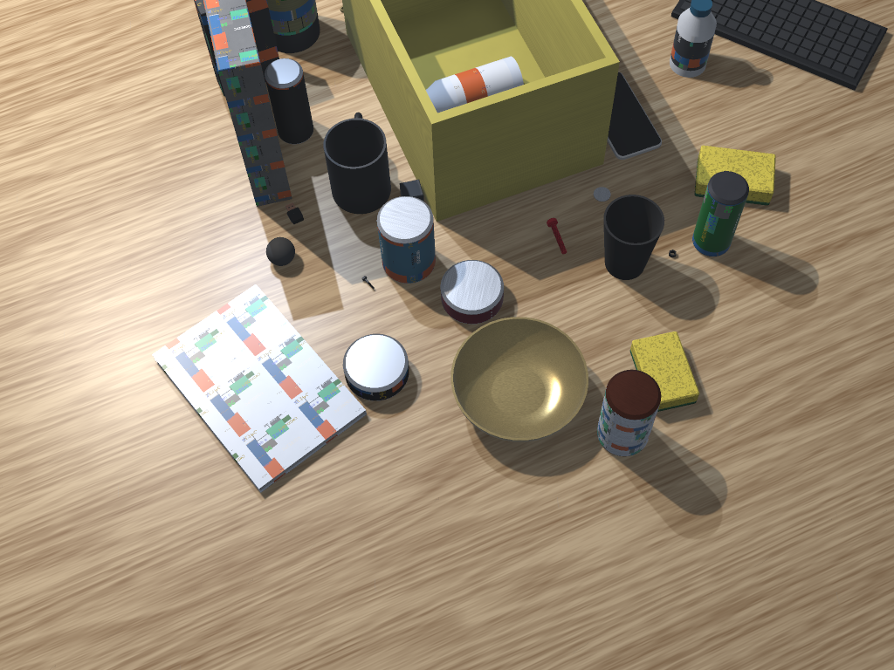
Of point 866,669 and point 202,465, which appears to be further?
point 202,465

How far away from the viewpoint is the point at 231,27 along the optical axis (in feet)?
4.857

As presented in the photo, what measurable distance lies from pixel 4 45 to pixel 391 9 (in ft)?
1.988

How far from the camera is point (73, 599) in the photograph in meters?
1.440

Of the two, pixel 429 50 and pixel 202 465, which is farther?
pixel 429 50

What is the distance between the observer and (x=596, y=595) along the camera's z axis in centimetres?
142.9

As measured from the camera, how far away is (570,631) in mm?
1410

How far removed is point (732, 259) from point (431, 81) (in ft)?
1.722

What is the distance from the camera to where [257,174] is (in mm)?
1643

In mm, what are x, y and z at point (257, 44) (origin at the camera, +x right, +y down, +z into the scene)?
(-276, -423, 1741)

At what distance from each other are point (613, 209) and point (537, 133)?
0.145 metres

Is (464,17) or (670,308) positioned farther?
(464,17)

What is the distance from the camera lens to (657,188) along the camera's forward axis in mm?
1706

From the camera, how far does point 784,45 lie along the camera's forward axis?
1.809 meters

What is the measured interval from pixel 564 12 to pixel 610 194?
0.260m

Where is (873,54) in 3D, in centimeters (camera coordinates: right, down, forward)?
(64.2, -42.3, 179.9)

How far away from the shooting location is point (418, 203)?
157.0cm
